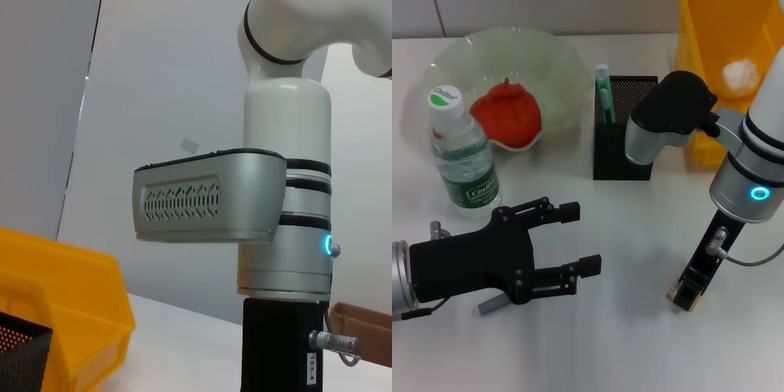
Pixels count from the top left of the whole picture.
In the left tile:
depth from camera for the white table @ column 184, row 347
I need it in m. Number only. 0.628
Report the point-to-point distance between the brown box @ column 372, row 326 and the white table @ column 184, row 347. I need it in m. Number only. 2.705
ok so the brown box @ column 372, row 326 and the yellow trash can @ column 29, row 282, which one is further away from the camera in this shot brown box
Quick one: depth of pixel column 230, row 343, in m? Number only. 0.684
